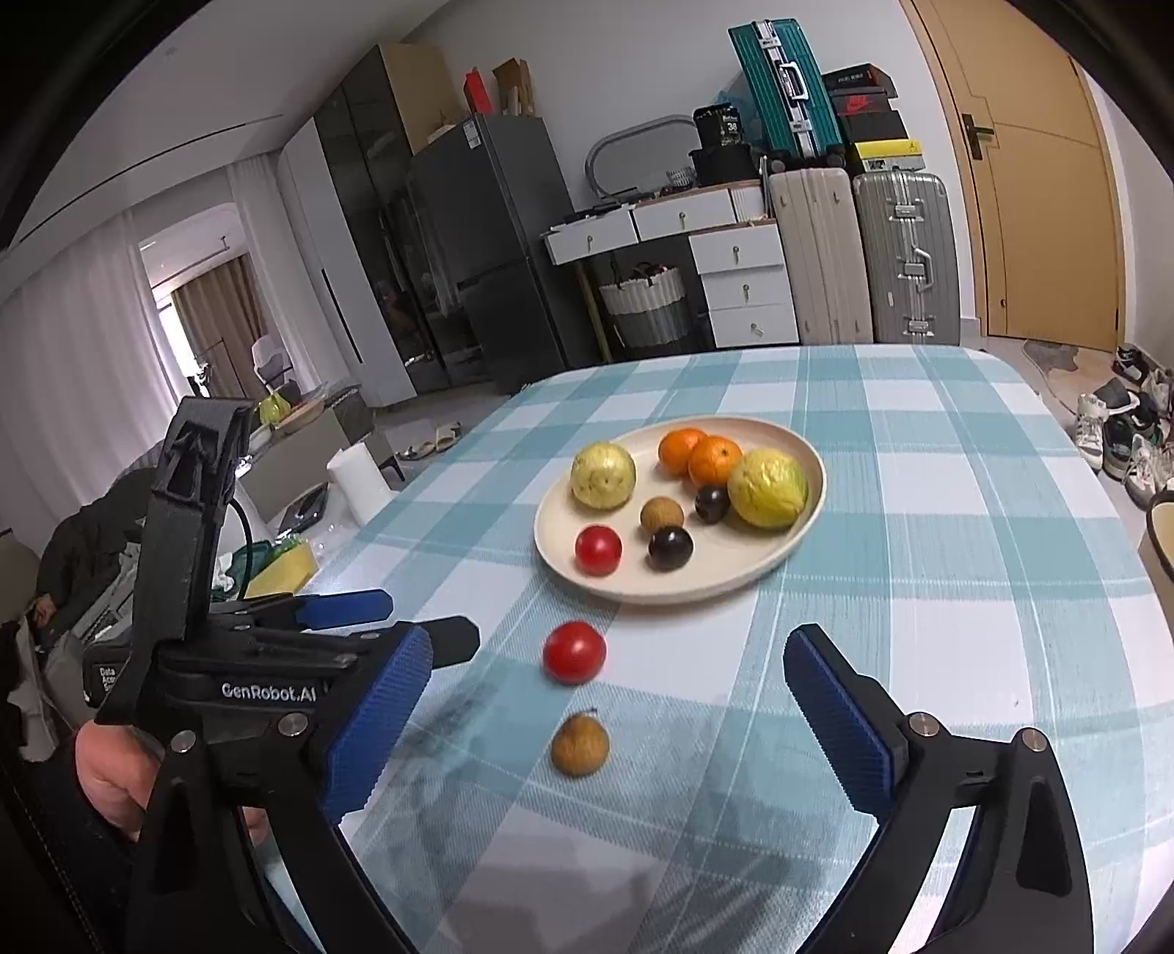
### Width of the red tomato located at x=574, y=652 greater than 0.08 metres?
No.

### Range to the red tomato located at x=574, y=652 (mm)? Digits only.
225

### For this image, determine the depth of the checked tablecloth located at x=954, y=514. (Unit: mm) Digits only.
235

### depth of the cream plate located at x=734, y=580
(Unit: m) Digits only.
0.233

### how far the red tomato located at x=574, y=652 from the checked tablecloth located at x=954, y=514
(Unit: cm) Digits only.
25.8

